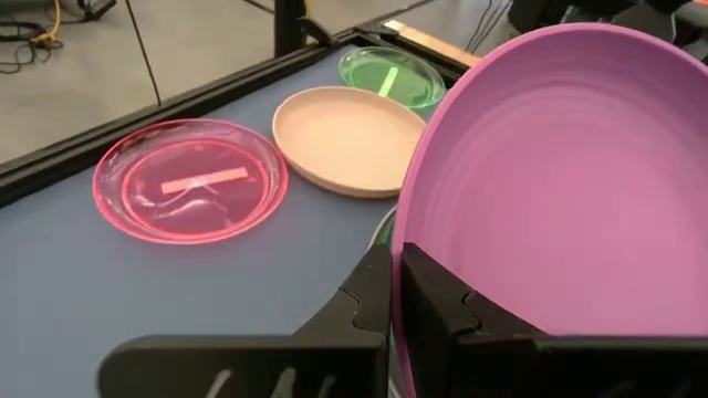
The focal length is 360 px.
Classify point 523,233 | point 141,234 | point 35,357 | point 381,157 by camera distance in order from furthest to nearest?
point 381,157 → point 141,234 → point 35,357 → point 523,233

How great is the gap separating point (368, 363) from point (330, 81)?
0.498 metres

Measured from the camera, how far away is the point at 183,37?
225.0cm

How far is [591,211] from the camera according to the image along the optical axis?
0.446 ft

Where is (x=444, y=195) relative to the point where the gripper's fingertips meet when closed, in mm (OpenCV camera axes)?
(20, -22, 16)

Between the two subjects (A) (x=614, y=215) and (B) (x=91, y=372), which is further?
(B) (x=91, y=372)

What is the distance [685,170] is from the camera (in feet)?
0.465

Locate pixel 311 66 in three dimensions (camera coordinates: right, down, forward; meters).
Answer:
(-0.065, -0.195, 0.513)

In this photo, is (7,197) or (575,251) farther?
(7,197)

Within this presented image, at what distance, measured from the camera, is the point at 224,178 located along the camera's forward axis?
1.082ft

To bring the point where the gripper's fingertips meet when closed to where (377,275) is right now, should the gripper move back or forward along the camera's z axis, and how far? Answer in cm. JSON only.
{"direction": "back", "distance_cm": 2.8}

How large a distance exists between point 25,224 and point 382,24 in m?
0.603

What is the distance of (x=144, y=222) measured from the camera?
0.920ft

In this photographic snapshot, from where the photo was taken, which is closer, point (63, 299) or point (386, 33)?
point (63, 299)

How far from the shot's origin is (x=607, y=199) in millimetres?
137

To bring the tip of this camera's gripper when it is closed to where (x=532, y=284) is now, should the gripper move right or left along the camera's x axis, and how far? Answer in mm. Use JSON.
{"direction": "right", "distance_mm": 54}

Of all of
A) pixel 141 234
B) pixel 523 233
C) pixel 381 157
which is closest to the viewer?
pixel 523 233

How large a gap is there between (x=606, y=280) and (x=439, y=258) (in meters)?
0.067

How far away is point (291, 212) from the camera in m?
0.321

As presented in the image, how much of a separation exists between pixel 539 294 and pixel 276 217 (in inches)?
9.09

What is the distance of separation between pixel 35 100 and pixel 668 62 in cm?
218.6

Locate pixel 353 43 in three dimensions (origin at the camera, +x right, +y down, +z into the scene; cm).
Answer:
(-0.6, -26.7, 60.0)

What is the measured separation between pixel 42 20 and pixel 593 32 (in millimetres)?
2871

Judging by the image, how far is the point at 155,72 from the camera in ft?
6.324

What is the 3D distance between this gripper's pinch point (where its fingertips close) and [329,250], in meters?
0.194

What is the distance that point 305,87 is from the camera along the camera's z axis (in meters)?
0.472

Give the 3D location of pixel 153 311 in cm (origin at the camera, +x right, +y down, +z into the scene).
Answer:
(-13.4, 7.1, 23.3)
